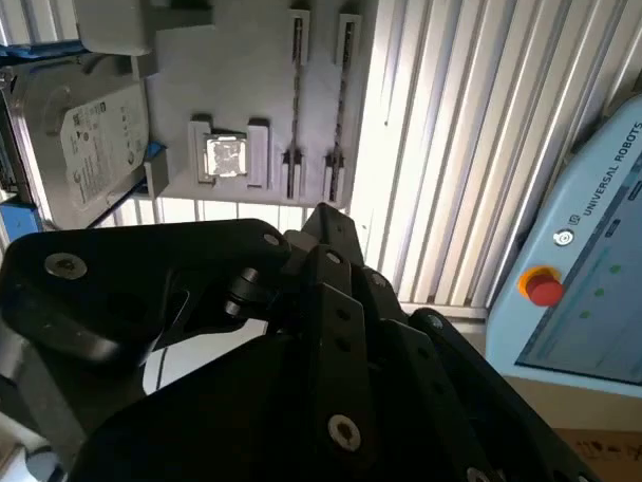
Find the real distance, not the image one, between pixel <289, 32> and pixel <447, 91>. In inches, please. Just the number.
5.2

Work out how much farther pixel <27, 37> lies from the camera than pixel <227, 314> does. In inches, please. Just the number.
8.3

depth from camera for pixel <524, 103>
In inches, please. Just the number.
13.4

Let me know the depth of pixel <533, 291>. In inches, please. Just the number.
14.7

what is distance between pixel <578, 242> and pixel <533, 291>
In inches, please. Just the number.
2.3

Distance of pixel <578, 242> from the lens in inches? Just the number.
14.5

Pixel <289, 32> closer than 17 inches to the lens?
yes

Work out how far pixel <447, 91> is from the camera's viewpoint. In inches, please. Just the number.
13.2

